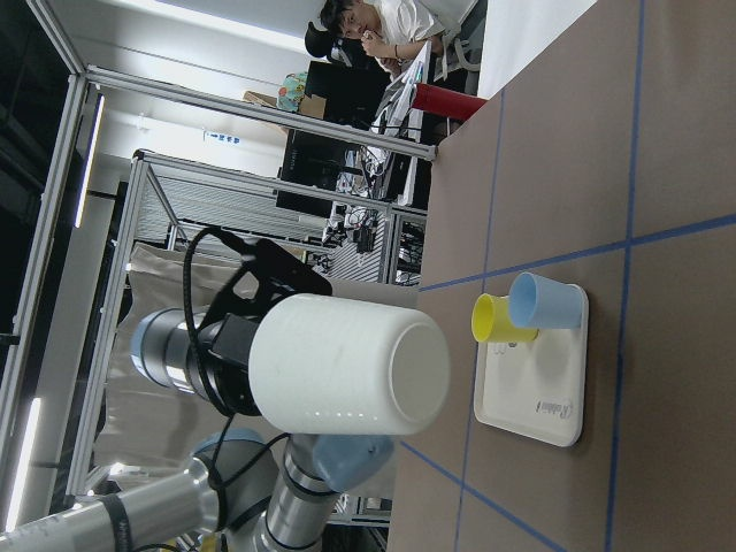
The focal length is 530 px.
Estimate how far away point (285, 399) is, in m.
0.322
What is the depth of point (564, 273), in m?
0.786
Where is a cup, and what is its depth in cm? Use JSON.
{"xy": [491, 324], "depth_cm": 82.9}
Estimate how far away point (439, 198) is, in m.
1.388
